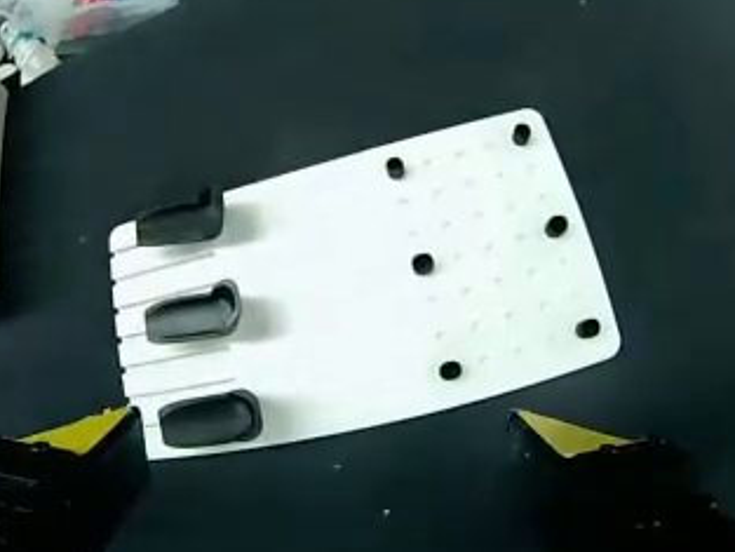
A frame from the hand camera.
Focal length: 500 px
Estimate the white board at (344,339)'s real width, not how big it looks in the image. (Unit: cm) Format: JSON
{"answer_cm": 15.9}
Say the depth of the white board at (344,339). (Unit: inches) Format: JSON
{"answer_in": 10.8}
